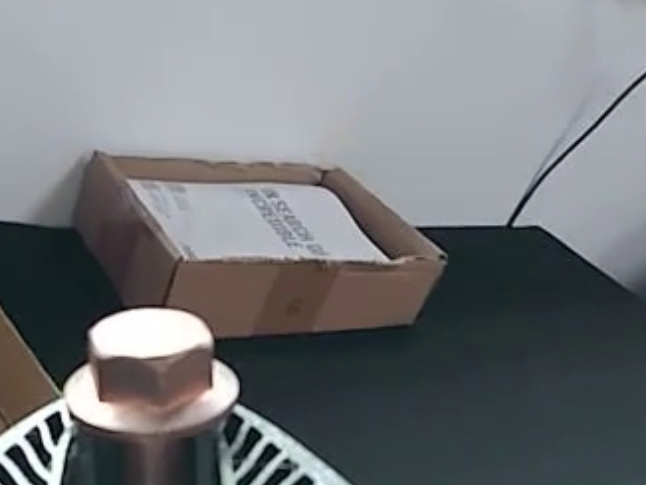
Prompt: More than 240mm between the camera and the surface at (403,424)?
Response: Yes.

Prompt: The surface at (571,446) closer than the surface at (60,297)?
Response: No.

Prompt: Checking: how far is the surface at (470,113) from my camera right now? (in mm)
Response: 716

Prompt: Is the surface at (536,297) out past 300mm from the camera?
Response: Yes.

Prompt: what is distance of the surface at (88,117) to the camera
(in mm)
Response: 501

